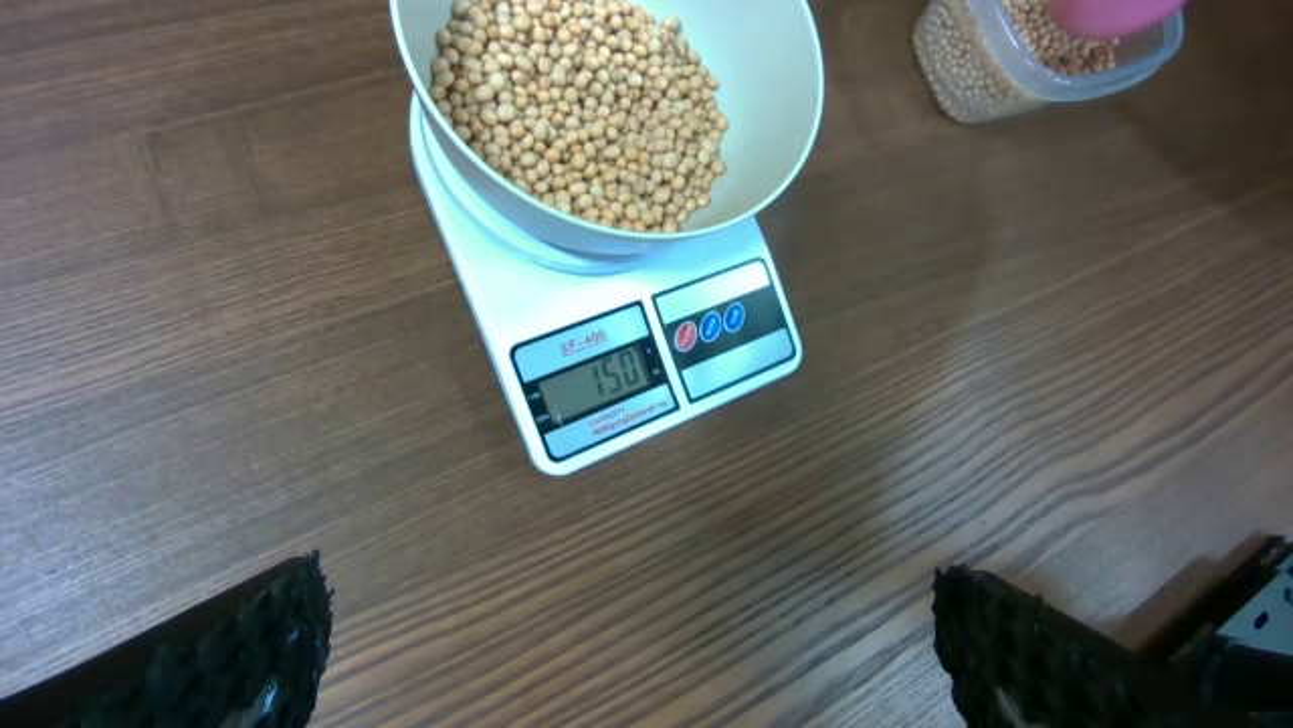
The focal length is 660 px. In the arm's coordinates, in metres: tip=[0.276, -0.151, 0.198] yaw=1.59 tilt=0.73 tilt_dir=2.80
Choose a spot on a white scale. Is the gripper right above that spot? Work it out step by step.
White scale: pixel (631, 340)
Going straight down, the gripper lands at: (503, 536)
Gap right in the image ~ 0.053 m
Gap up in the image ~ 0.090 m
Image right, in the arm's axes = (cos(yaw), sin(yaw)) = (cos(1.59), sin(1.59)) = (-0.019, 1.000)
Image up, in the arm's axes = (-sin(yaw), cos(yaw)) = (-1.000, -0.019)
Move = gap right * image right + gap up * image up = 0.053 * (-0.019, 1.000) + 0.090 * (-1.000, -0.019) = (-0.091, 0.051) m
Goal = tip + move = (0.276, -0.151) + (-0.091, 0.051) = (0.185, -0.100) m
Distance to move = sqrt((-0.091)**2 + 0.051**2) = 0.104 m
Lined up (within 0.02 m)? 0.104 >= 0.02, so no
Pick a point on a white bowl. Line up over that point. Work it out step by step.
White bowl: pixel (752, 37)
Going straight down, the gripper lands at: (503, 536)
Gap right in the image ~ 0.091 m
Gap up in the image ~ 0.221 m
Image right, in the arm's axes = (cos(yaw), sin(yaw)) = (cos(1.59), sin(1.59)) = (-0.019, 1.000)
Image up, in the arm's axes = (-sin(yaw), cos(yaw)) = (-1.000, -0.019)
Move = gap right * image right + gap up * image up = 0.091 * (-0.019, 1.000) + 0.221 * (-1.000, -0.019) = (-0.223, 0.087) m
Goal = tip + move = (0.276, -0.151) + (-0.223, 0.087) = (0.053, -0.064) m
Distance to move = sqrt((-0.223)**2 + 0.087**2) = 0.239 m
Already lined up (within 0.02 m)? 0.239 >= 0.02, so no
